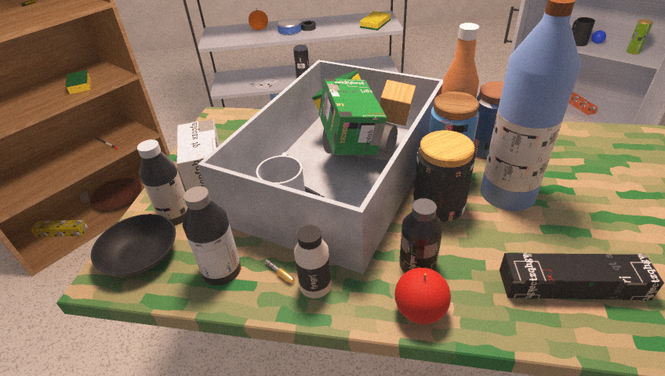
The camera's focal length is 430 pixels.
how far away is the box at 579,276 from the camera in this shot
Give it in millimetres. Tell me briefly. Roughly 543 mm from the viewpoint.
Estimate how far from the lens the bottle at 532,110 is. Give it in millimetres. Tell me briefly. Close to 576 mm.
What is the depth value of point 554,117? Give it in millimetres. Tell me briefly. About 582 mm from the camera.
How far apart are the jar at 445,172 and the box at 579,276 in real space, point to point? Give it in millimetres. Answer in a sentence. It's about 213 mm.
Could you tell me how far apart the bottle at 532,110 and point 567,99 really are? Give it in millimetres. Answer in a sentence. It comes to 47 mm.
